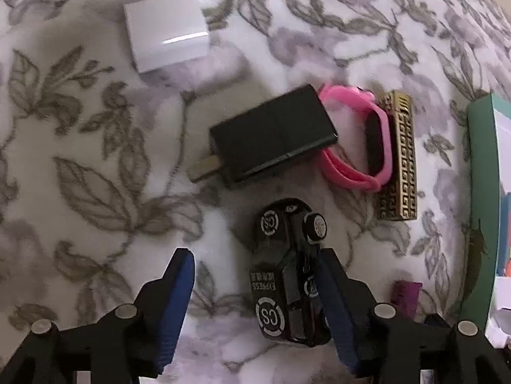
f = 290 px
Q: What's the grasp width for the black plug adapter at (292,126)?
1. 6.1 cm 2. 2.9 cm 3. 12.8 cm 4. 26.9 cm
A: 2
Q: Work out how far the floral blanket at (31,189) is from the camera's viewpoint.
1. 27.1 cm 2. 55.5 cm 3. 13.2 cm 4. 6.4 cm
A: 3
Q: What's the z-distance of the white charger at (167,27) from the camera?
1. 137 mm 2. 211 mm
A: 1
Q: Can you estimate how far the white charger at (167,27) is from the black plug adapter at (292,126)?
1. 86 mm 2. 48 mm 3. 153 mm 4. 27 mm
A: 1
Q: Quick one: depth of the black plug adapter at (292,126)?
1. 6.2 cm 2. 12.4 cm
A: 2
